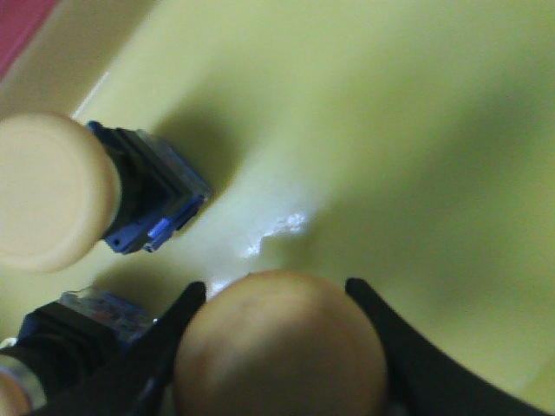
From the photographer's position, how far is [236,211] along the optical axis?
0.170 m

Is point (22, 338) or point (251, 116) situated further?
point (251, 116)

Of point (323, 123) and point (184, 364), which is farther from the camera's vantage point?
point (323, 123)

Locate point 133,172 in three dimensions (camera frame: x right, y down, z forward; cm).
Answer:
(-4.1, -0.7, 12.3)

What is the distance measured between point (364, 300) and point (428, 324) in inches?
2.85

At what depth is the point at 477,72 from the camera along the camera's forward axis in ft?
0.508

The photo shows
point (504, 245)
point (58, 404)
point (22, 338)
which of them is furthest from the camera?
point (504, 245)

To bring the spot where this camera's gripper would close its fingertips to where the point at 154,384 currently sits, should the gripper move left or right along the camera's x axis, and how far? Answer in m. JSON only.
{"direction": "left", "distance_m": 0.022}

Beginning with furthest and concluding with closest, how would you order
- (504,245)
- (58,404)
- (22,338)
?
(504,245) > (22,338) > (58,404)

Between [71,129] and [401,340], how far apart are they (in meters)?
0.085

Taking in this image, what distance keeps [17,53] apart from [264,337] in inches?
5.43

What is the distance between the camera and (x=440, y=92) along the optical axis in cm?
15.7

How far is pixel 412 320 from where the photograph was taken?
0.524 feet

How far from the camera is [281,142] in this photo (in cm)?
16.7

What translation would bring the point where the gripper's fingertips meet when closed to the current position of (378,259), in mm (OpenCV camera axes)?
(36, -9, 45)

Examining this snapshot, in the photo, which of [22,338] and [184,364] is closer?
[184,364]

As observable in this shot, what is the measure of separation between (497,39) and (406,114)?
1.59 inches

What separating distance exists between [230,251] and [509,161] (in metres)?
0.109

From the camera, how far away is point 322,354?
0.250 feet

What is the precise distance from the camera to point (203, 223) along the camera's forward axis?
173mm

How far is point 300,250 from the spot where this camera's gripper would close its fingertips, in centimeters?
5.2

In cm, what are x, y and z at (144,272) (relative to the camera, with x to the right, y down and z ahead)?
(-5.4, 3.1, 17.7)

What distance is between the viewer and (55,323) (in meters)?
0.143

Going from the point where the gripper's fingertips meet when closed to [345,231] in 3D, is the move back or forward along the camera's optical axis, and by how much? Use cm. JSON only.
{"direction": "forward", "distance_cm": 4.7}

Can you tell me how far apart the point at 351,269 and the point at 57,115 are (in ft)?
0.366

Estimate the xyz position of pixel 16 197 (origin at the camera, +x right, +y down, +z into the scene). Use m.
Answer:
(-0.059, 0.000, 0.099)

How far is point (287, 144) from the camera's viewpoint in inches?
6.55
